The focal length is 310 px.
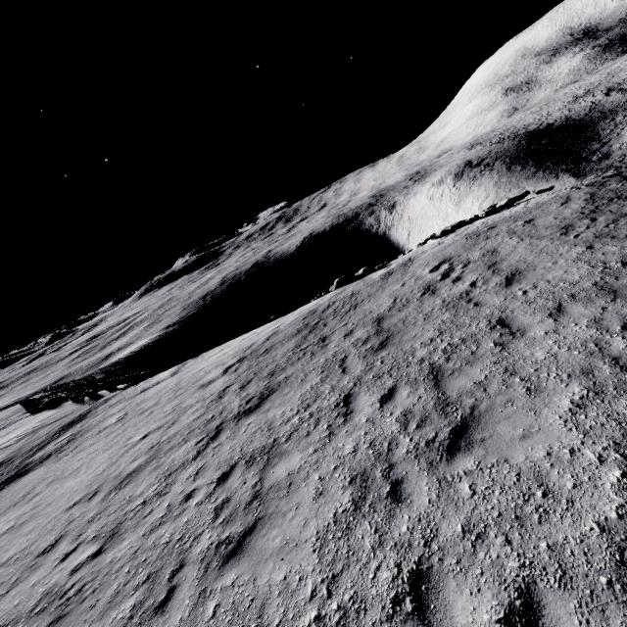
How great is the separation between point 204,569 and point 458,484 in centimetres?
440

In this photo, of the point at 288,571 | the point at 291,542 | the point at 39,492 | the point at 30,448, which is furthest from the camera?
the point at 30,448

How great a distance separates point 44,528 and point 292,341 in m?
9.25

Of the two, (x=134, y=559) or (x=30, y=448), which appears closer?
(x=134, y=559)

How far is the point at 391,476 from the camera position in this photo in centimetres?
518

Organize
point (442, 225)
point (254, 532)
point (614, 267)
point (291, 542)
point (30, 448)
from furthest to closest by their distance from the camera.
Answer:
1. point (442, 225)
2. point (30, 448)
3. point (614, 267)
4. point (254, 532)
5. point (291, 542)

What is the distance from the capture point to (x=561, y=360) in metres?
5.67

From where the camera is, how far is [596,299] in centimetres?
668

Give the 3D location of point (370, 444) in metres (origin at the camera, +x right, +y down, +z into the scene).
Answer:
(1.10, 2.50, 6.00)

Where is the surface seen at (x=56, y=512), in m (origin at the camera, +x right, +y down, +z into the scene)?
(-7.65, 5.93, 9.32)

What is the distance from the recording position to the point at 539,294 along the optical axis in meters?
7.78

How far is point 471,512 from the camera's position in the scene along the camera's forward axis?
4.14 metres

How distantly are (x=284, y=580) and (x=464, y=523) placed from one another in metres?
2.65

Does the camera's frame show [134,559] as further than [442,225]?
No

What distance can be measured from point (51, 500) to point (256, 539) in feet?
30.5

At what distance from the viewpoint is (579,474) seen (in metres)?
3.96

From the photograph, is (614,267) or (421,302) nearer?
(614,267)

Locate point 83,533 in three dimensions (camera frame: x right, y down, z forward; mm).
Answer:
(-5688, 5445, 7762)

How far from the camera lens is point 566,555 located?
3.35m

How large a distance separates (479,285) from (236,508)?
8821mm

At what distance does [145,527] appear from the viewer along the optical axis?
689cm

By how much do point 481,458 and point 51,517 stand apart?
1179 centimetres

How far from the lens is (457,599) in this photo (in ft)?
11.3
